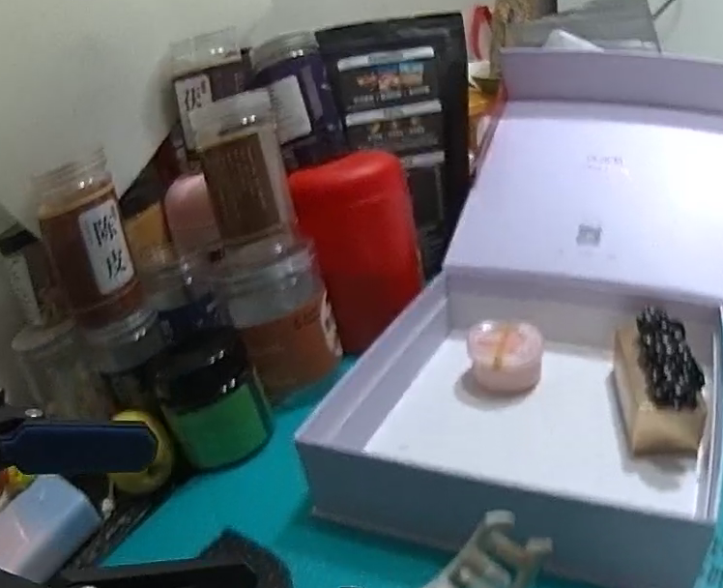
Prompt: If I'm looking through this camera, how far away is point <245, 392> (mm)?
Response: Approximately 392mm.

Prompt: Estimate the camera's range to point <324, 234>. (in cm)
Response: Approximately 45.4cm.

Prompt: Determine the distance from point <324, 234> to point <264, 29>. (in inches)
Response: Approximately 12.3in.

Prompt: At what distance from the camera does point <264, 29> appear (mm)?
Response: Approximately 616mm.

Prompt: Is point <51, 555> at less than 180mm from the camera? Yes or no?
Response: No.

